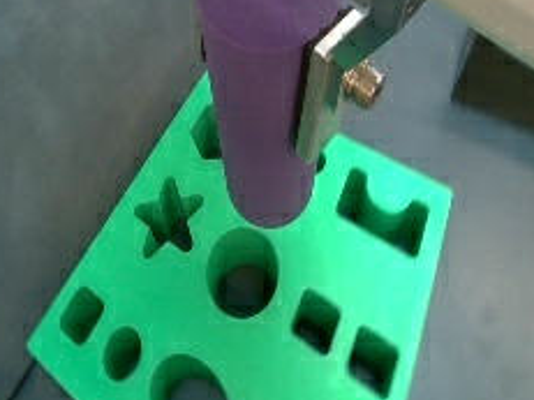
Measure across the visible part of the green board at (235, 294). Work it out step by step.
Actual size ≈ 23.5 cm
Edges: (98, 237), (412, 368)
Size in the image = sqrt((412 - 98)^2 + (368 - 237)^2) = 340 px
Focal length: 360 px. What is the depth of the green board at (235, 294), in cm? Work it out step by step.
Distance = focal length * actual size / size in the image = 360 * 23.5 / 340 = 24.9 cm
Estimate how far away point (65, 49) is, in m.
0.33
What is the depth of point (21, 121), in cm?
30.2
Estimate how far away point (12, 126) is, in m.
0.30
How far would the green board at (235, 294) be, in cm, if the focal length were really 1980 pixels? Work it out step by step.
Distance = focal length * actual size / size in the image = 1980 * 23.5 / 340 = 136.9 cm
